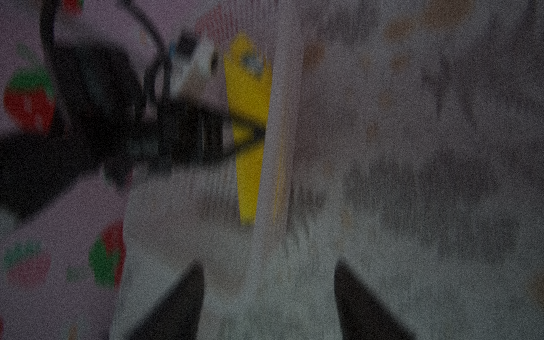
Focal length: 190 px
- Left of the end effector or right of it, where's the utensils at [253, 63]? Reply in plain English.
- My answer: left.
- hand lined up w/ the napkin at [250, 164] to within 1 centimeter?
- No.
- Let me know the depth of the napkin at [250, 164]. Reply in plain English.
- Approximately 22.2 centimeters.
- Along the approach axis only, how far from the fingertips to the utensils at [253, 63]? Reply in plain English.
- I'd say 19.7 centimeters.
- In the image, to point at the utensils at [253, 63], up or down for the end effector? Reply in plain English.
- Shift up, then it points at the utensils at [253, 63].
